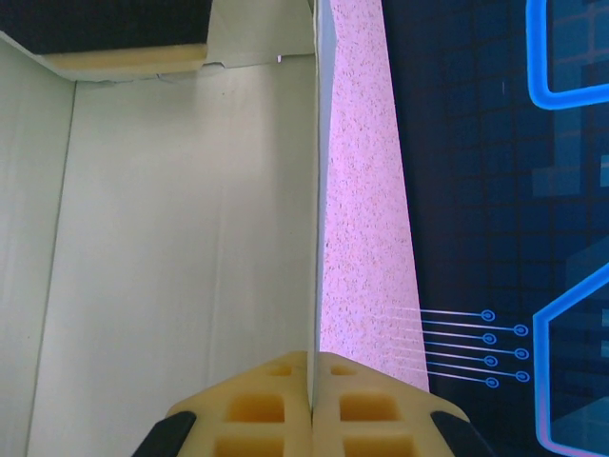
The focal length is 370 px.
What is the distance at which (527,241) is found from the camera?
1.488ft

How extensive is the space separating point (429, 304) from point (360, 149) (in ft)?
0.95

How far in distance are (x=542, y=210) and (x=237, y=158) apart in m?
0.42

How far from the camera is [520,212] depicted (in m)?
0.45

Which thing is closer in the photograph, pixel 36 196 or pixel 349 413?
pixel 349 413

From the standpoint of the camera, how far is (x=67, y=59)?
3.14 inches

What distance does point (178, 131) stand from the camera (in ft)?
0.49

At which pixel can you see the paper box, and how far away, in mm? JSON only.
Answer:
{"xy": [190, 238], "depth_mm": 143}

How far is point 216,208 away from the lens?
0.477ft

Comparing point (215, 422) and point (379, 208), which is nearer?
point (215, 422)

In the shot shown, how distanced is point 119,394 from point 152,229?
6.3 centimetres

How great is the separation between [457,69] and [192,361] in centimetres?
43.4

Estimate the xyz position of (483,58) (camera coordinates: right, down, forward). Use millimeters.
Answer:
(199, -195, 413)

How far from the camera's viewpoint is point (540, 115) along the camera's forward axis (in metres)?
0.41

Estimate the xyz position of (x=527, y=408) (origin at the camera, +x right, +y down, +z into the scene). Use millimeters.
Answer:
(315, 250, 523)

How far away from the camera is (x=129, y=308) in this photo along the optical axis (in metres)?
0.14

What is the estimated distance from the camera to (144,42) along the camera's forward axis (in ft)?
0.25
